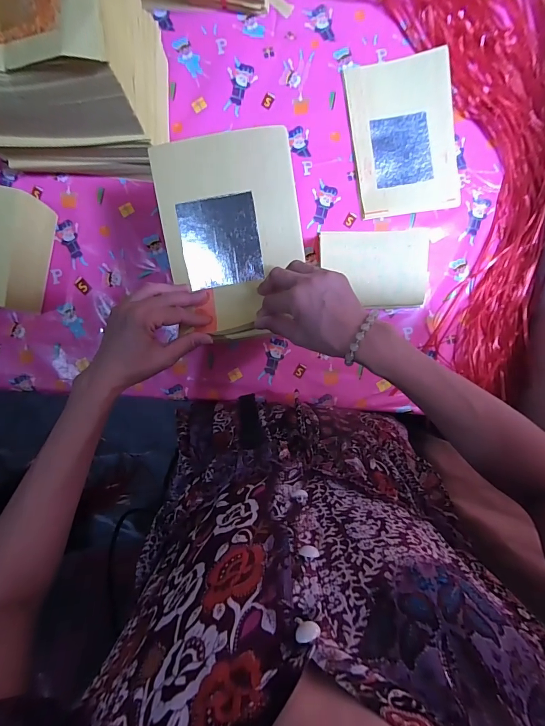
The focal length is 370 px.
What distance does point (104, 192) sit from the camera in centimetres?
57.5

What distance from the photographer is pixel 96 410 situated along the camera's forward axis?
368 millimetres

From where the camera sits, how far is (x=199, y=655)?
7.14 inches

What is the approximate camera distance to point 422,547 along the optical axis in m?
0.234

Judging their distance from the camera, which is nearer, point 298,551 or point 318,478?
point 298,551

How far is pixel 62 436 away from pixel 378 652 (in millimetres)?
318

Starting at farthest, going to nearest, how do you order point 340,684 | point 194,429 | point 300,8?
1. point 300,8
2. point 194,429
3. point 340,684

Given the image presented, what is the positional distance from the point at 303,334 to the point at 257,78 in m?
0.461

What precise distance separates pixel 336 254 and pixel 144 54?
35.0 cm

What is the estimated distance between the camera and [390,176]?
0.589m

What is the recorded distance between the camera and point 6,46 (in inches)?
14.20

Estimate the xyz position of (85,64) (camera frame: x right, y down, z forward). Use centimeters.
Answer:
(-18.2, -29.0, 35.7)

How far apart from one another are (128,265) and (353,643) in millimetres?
571

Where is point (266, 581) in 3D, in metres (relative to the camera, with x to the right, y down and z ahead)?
(-0.003, 0.124, 0.208)

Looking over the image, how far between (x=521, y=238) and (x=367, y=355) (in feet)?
1.385

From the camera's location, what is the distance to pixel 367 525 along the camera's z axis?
25.4 centimetres

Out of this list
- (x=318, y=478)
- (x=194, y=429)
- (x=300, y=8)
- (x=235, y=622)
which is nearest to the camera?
(x=235, y=622)

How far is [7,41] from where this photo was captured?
0.361 m

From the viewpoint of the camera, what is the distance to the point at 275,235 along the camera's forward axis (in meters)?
0.430

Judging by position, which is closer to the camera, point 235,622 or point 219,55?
point 235,622

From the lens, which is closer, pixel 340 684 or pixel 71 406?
pixel 340 684

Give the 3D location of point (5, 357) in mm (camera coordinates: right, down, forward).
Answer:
(-430, -9, 591)

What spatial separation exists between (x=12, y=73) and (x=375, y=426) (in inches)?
22.87
